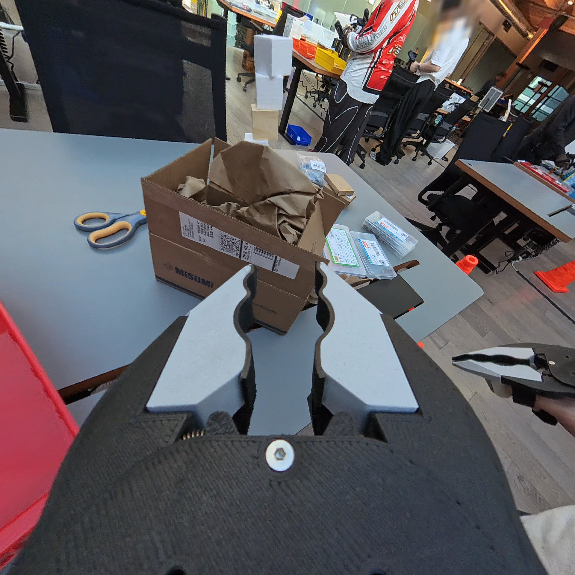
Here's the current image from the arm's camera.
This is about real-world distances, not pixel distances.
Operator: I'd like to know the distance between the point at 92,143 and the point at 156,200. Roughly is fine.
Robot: about 18 in
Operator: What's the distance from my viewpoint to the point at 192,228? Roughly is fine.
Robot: about 12 in
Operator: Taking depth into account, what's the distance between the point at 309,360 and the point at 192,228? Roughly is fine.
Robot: about 10 in
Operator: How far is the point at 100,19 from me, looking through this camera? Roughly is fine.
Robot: about 21 in
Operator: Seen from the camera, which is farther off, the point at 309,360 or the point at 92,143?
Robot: the point at 92,143
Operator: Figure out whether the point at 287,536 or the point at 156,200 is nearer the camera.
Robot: the point at 287,536
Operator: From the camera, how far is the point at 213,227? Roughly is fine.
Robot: about 11 in
